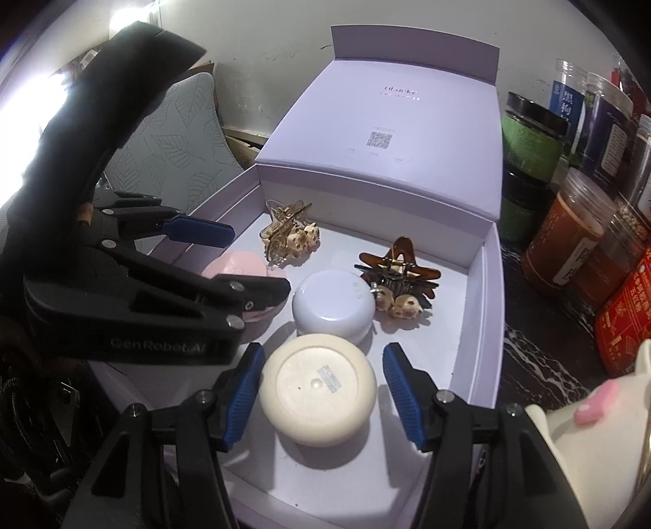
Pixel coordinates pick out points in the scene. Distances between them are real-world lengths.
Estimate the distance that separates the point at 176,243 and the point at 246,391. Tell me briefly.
~13.7 cm
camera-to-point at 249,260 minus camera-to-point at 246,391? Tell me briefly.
Estimated 7.9 cm.
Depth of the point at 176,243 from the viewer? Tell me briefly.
Roughly 16.8 cm from the viewpoint.
